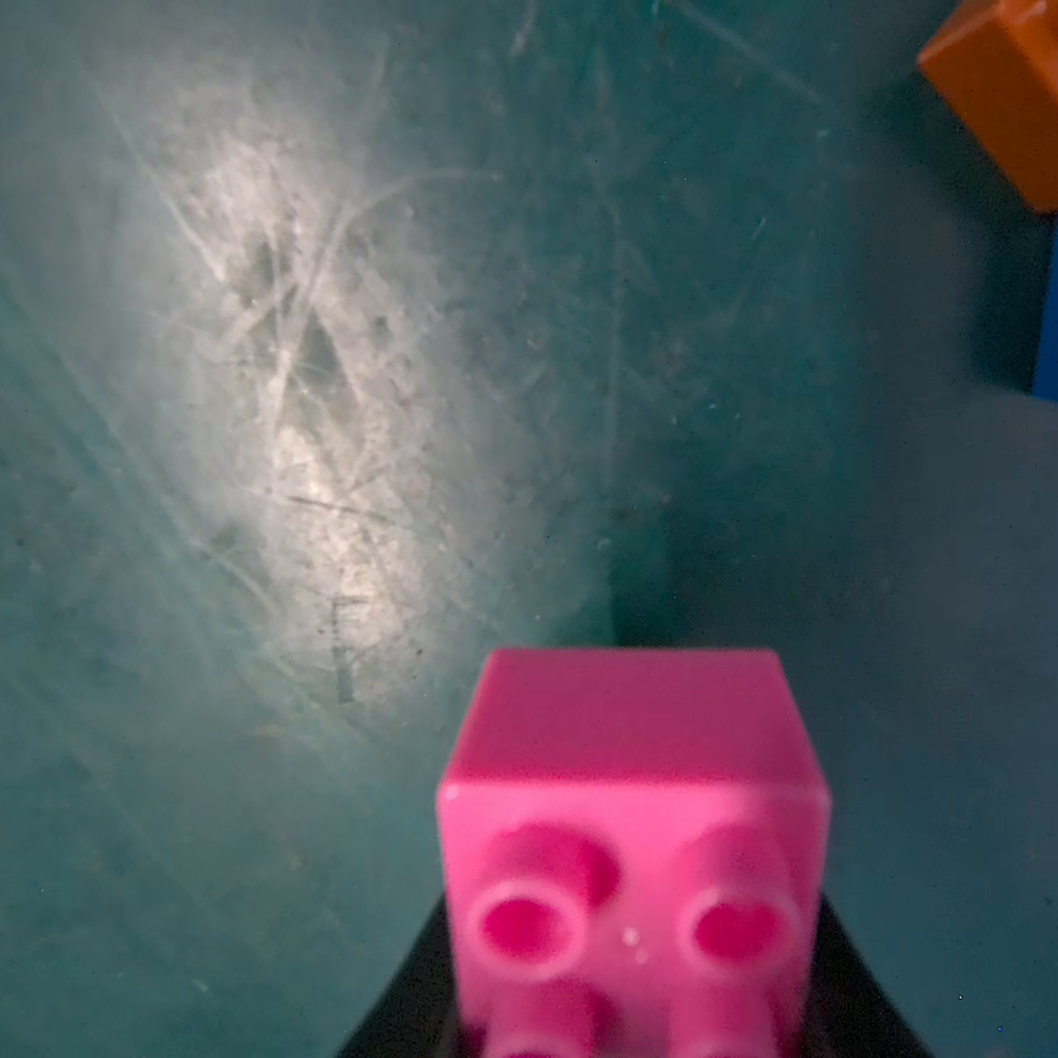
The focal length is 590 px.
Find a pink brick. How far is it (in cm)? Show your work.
Position in the image: (631, 806)
Edge pixels: (443, 853), (823, 853)
Apparent span = 823 - 443 = 380 px
Physical span ≈ 4.0 cm
Depth = focal length · physical span / apparent span = 590 · 4.0 / 380 = 6.2 cm
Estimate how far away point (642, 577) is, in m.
0.11
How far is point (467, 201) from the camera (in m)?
0.09
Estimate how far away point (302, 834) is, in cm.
12.5
